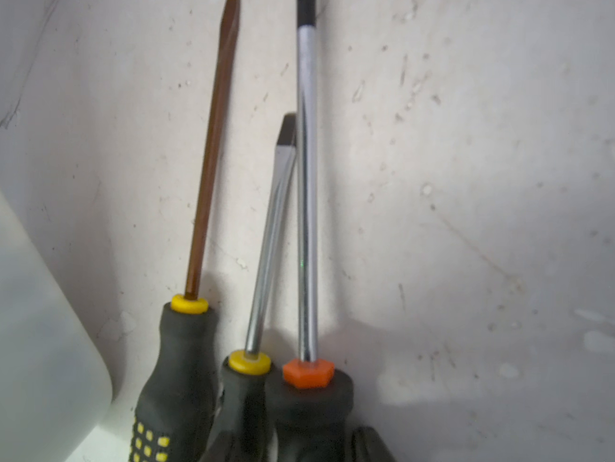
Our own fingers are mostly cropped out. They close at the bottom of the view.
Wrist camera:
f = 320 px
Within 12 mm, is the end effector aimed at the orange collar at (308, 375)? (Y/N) N
